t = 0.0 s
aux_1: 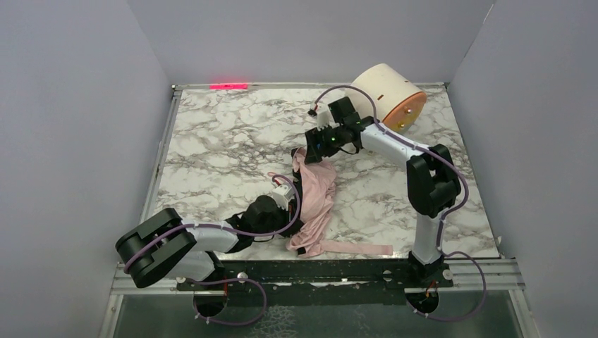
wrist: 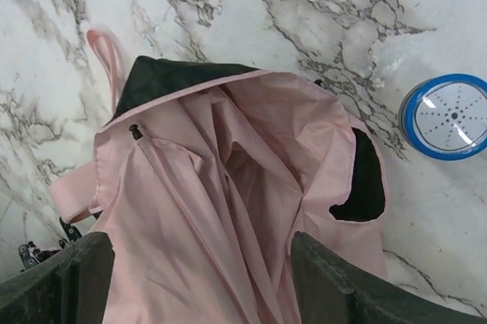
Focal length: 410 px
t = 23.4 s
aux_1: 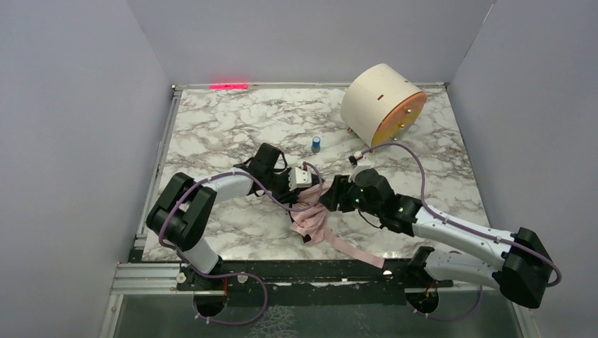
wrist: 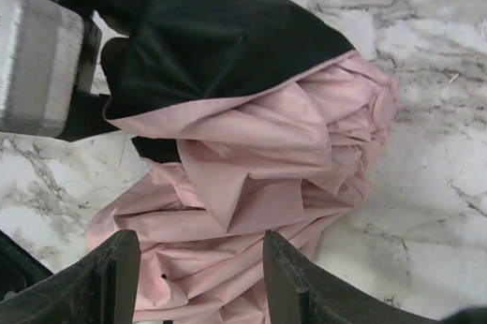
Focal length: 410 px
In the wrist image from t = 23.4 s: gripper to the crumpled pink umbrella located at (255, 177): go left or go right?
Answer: right
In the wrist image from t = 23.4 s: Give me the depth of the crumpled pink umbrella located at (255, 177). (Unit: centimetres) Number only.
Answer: 17.0
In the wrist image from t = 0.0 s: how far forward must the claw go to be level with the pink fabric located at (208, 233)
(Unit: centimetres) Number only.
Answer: 0.7
